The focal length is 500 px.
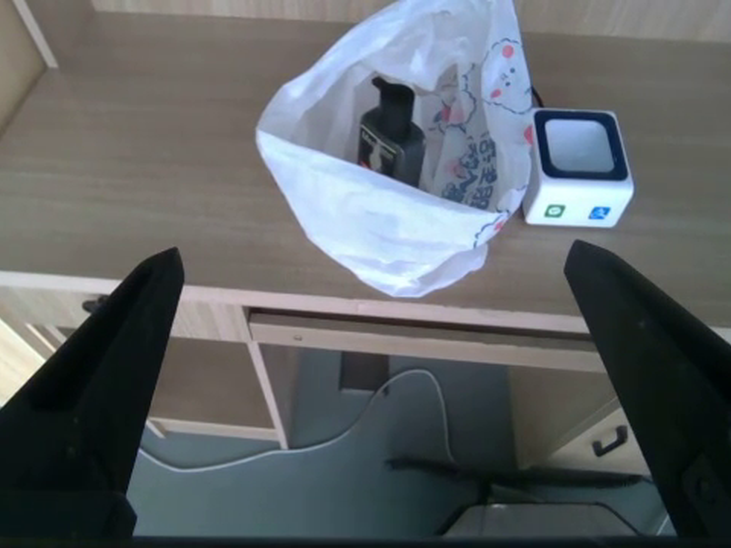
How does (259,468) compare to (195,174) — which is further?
(259,468)

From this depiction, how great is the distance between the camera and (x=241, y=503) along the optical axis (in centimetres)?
101.2

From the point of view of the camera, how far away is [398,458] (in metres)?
1.085

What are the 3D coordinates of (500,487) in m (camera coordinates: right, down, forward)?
(0.280, 0.452, 1.088)

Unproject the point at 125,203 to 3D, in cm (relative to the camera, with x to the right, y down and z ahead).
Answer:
(-25.9, -7.6, 52.7)

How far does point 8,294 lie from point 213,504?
659 millimetres

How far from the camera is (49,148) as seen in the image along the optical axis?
1.860 ft

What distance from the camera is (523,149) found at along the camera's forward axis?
0.493 meters

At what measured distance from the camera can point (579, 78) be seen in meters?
0.705

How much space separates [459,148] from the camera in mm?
590

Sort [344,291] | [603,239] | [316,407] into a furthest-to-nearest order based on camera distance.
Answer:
1. [316,407]
2. [603,239]
3. [344,291]

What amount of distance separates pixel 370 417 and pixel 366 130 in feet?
2.601

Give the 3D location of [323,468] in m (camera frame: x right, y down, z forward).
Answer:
(-0.092, 0.412, 1.064)

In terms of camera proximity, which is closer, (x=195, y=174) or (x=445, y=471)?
(x=195, y=174)

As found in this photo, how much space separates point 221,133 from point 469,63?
0.303 meters

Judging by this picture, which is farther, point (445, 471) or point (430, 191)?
point (445, 471)

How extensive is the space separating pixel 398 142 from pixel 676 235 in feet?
1.044

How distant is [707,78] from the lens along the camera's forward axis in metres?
0.723

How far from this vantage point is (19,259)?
476mm

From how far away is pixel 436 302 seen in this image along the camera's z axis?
48.0cm

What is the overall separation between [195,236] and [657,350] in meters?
0.470

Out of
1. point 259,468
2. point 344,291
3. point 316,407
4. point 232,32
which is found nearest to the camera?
point 344,291

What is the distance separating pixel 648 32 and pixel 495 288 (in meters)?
0.521
